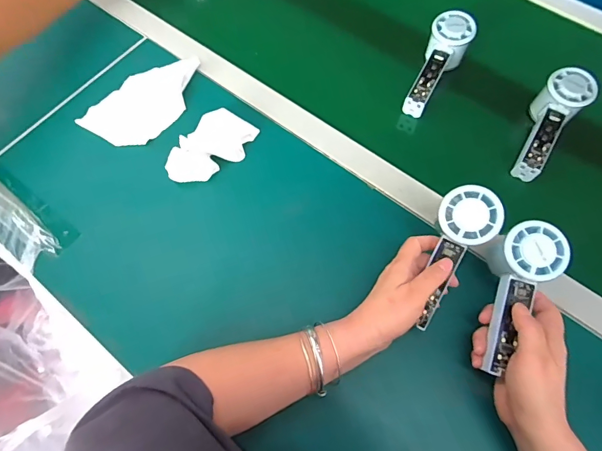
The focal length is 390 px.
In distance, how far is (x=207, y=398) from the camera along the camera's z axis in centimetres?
33.8

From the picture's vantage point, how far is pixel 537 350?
0.350m

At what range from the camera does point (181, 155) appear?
1.683ft

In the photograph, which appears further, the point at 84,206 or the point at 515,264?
the point at 84,206

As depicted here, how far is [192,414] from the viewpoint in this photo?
31.7 centimetres

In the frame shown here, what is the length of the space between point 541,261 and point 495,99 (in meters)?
0.304

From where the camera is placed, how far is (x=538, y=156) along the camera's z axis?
1.629 feet

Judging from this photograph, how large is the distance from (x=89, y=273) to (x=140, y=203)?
105 mm

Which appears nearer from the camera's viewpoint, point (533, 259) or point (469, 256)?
point (533, 259)

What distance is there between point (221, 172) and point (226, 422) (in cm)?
29.9

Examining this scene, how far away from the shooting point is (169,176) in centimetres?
51.0

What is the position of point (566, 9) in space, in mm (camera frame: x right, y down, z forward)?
(443, -359, 664)

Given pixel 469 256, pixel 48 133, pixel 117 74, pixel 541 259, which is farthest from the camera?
pixel 117 74

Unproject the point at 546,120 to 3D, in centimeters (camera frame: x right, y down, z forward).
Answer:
(32.1, -13.7, 52.0)

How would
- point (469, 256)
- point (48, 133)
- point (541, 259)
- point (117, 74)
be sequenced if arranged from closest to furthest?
point (541, 259)
point (469, 256)
point (48, 133)
point (117, 74)

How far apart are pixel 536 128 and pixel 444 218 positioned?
0.808 ft

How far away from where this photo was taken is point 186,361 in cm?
36.7

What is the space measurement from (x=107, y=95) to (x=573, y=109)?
2.084ft

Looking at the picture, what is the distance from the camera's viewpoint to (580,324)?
45.0 cm

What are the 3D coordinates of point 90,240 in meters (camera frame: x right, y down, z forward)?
(-0.262, 0.018, 0.483)

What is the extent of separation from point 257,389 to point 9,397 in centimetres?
66.1

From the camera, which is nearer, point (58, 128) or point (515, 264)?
point (515, 264)

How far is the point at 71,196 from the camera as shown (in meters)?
0.507
